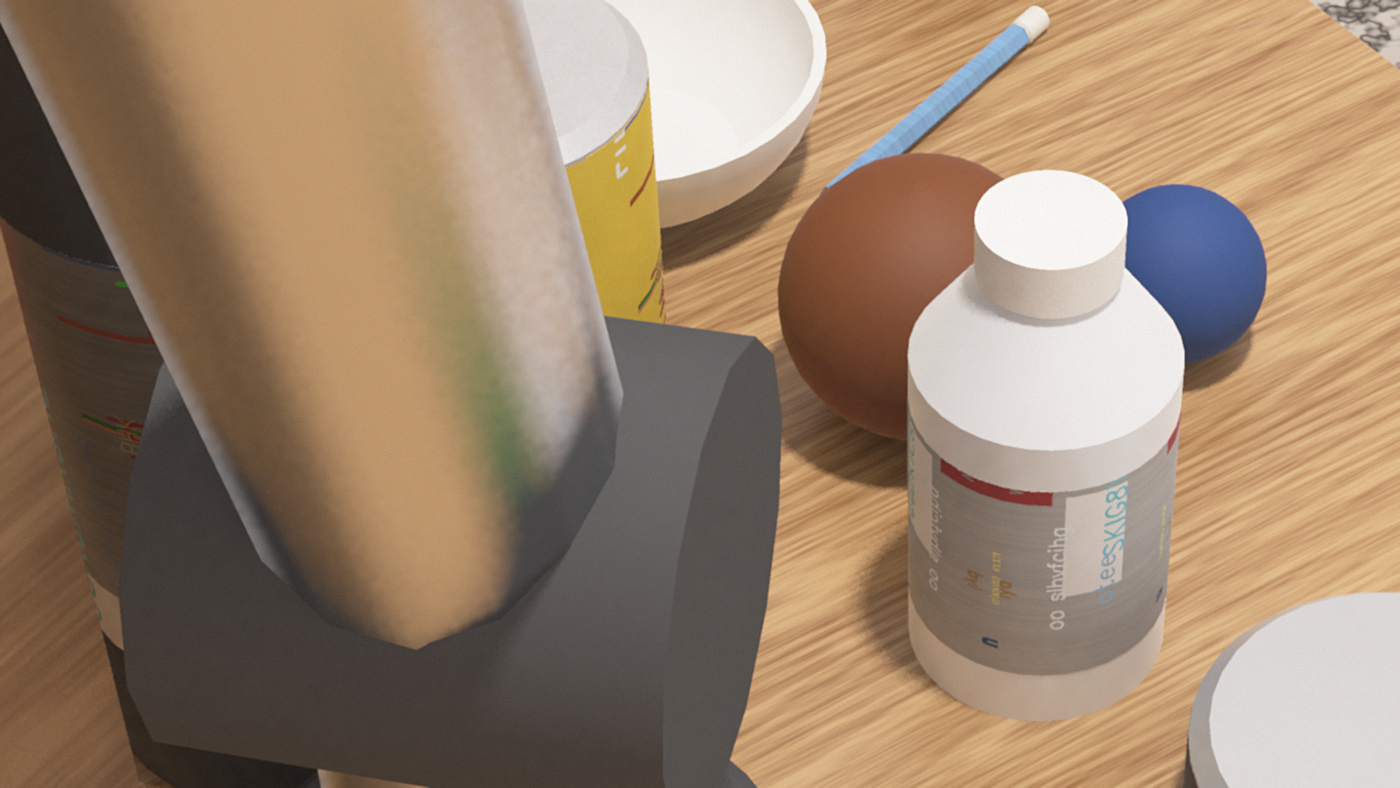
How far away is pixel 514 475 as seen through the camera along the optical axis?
505 mm

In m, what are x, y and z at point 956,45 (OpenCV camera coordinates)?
(0.069, -0.094, 0.893)

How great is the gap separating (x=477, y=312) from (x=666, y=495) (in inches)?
2.97

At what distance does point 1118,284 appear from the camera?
66.1 cm

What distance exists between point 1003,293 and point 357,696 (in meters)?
0.175

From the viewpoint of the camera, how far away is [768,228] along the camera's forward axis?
0.842 metres

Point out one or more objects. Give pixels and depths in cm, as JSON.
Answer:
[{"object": "pencil", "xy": [955, 89], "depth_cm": 86.9}, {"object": "ball", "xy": [1196, 264], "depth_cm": 77.0}]

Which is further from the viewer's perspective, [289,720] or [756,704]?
[756,704]

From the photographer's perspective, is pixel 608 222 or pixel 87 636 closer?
pixel 87 636

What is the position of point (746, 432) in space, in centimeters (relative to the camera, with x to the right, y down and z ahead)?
(0.8, 0.7, 56.9)

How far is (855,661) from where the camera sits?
736mm

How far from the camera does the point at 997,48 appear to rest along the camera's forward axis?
2.888ft

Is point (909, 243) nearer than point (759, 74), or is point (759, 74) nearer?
point (909, 243)

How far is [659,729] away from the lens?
535 mm

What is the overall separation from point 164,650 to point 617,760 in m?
0.078

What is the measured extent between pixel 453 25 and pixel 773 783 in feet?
1.050

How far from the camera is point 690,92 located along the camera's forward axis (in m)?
0.876

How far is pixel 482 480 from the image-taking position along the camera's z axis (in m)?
0.501
